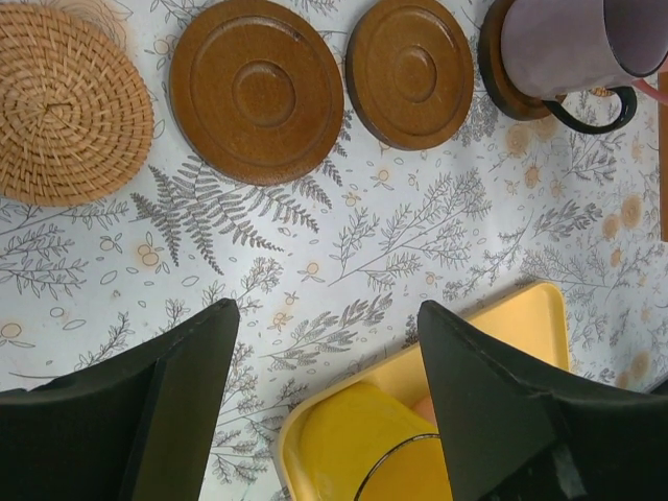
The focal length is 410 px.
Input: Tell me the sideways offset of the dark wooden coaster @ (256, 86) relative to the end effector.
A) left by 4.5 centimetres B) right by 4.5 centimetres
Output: A
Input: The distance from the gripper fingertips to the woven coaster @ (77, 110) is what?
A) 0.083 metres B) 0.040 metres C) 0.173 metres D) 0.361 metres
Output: C
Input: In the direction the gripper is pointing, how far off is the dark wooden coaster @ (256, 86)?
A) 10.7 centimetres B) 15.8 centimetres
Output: B
